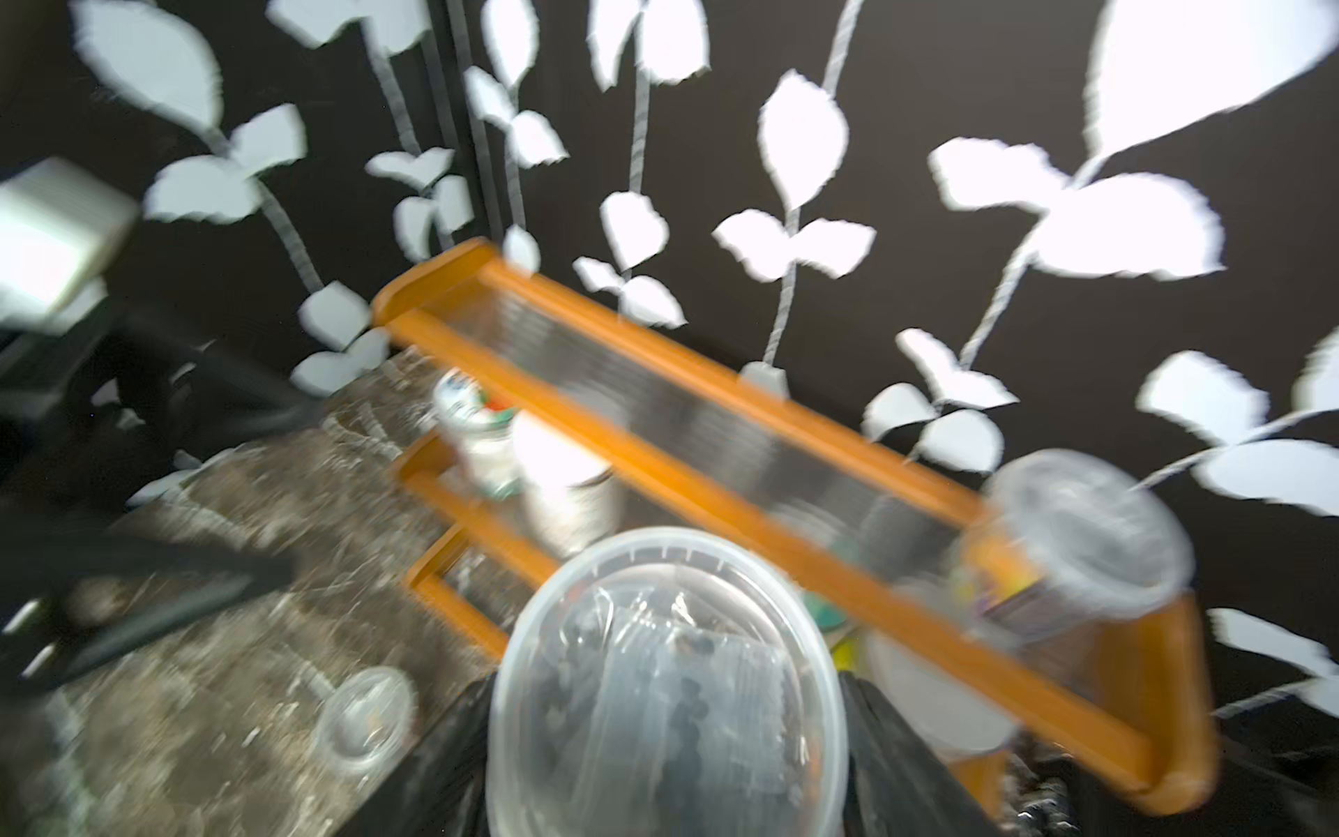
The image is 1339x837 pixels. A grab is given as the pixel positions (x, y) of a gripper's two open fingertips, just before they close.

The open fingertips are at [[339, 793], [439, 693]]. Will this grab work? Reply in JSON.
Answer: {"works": true}

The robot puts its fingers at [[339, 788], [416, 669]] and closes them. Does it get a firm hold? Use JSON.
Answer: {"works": true}

